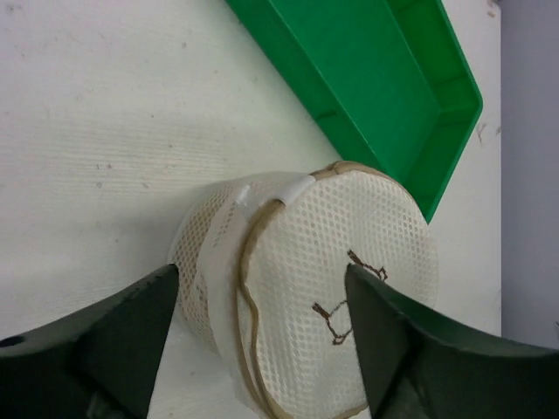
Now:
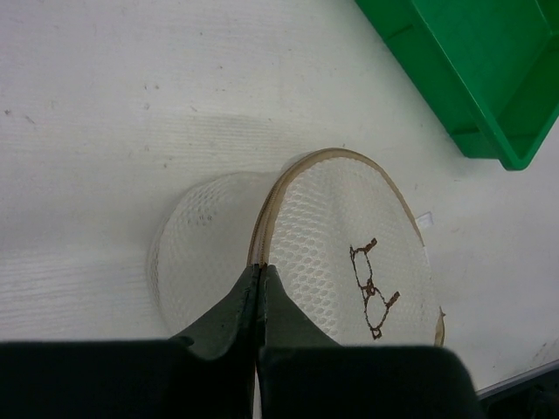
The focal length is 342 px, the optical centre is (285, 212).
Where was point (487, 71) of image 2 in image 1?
[396, 140]
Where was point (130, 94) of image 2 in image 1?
[83, 174]
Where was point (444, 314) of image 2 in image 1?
hidden
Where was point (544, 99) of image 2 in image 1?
[439, 166]
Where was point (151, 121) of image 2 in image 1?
[103, 199]
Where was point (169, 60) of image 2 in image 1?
[122, 141]
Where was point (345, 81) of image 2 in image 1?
[281, 154]
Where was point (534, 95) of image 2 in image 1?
[432, 162]
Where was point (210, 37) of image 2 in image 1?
[161, 120]
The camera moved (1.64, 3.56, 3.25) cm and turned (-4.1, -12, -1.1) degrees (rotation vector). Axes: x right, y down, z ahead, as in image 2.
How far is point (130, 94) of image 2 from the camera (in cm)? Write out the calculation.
In image 1: (83, 174)
Lens distortion: small
Corrected for the turn = (83, 174) rotated by (4.1, 12, 1.1) degrees = (170, 151)
Shift in y = 151 - 94 = 57 px
Pixels from centre = 151 - 212 = -61 px
Depth = (focal length * move down - pixels from centre * move ahead) / shift = (342 * 3.56 - (-61) * 3.25) / 57 = (1217.52 - (-198.25)) / 57 = 1415.77 / 57 = 24.8 cm
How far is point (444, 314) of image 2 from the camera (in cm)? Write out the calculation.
In image 1: hidden, so can't triangulate
Estimated depth ≈ 39.5 cm
